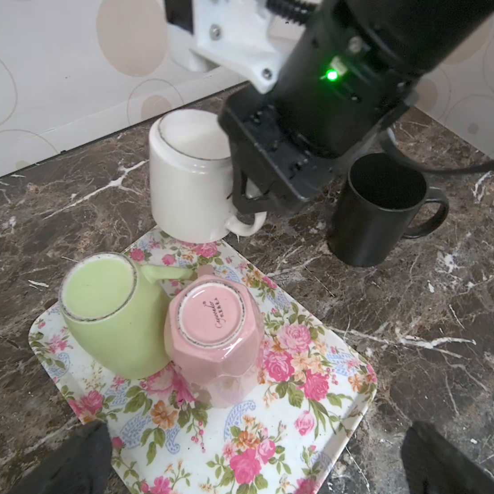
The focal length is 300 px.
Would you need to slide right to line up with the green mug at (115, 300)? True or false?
false
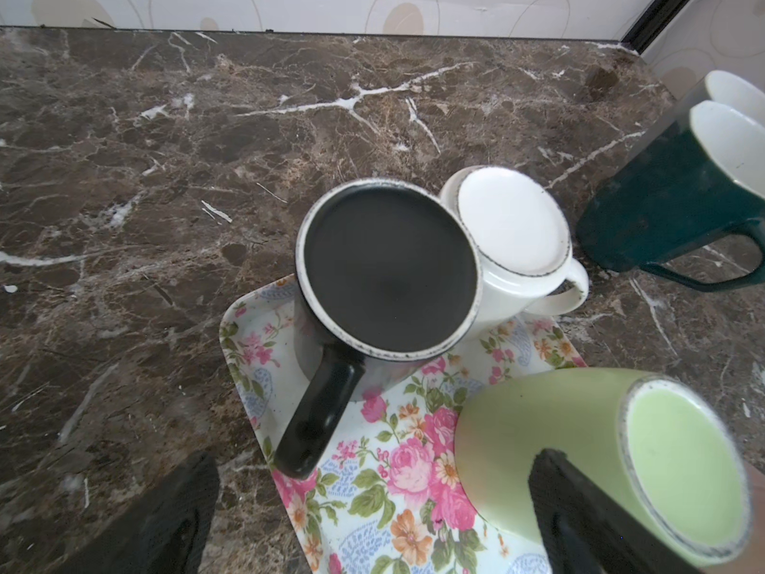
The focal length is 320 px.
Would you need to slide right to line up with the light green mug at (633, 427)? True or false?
true
